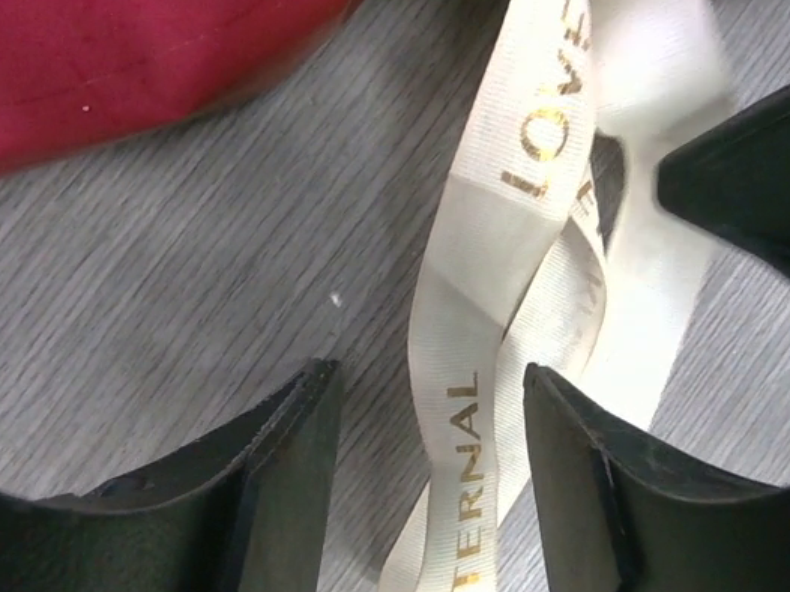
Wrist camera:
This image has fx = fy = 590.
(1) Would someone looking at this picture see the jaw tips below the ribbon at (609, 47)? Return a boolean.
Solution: true
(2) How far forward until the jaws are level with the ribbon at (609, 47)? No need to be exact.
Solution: 5 cm
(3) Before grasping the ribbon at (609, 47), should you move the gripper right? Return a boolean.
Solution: true
